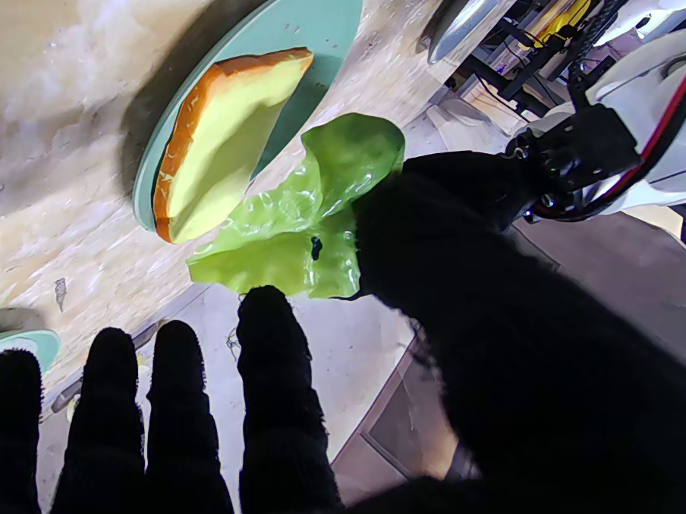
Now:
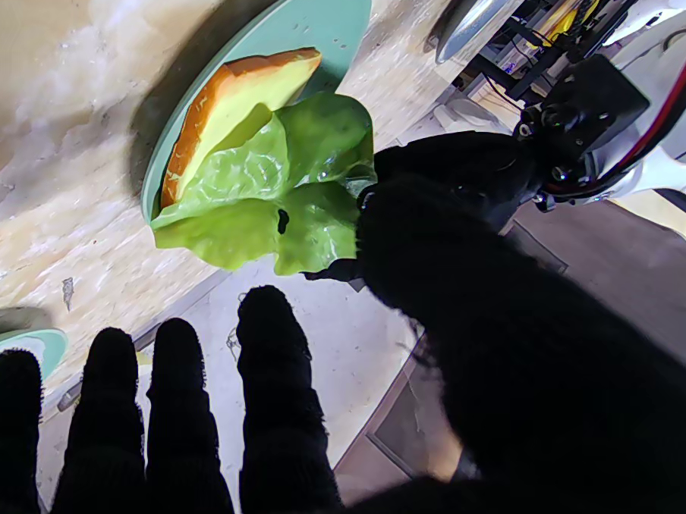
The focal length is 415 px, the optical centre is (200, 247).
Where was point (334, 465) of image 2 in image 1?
[331, 464]
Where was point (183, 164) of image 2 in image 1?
[176, 165]
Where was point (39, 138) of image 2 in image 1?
[28, 138]
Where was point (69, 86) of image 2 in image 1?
[58, 86]
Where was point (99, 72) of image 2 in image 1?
[89, 71]
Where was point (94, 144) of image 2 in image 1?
[85, 144]
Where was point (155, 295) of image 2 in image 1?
[150, 295]
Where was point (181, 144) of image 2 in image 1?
[174, 144]
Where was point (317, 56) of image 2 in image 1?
[309, 56]
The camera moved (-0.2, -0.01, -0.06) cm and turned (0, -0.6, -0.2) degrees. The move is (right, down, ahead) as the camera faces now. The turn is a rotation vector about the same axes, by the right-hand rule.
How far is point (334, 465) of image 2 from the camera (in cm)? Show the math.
In image 1: (331, 464)
Lens distortion: small
Without the rotation = (331, 464) rotated by (0, 0.6, 0.2) degrees = (335, 465)
Parallax in x = 335 - 334 = 1 px, too small to triangulate
Depth by eye: about 56.0 cm
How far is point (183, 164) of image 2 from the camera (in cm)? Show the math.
In image 1: (176, 165)
Lens distortion: small
Without the rotation = (176, 165) rotated by (0, 0.6, 0.2) degrees = (181, 165)
Parallax in x = 181 - 183 = -2 px, too small to triangulate
Depth by eye: about 23.2 cm
